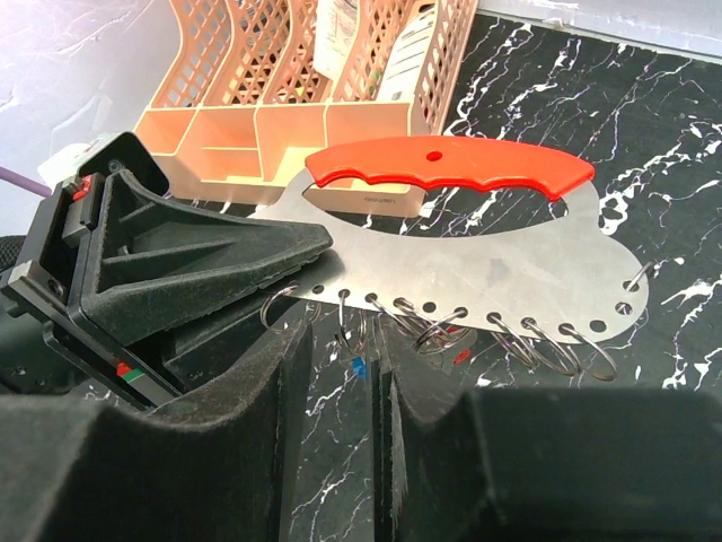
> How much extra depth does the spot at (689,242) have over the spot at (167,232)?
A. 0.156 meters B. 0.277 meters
A
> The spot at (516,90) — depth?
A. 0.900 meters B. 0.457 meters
B
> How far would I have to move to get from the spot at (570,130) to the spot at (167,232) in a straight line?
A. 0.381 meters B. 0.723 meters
A
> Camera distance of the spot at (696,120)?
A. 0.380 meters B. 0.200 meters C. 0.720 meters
A
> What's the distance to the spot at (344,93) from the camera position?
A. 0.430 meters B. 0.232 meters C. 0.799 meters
A
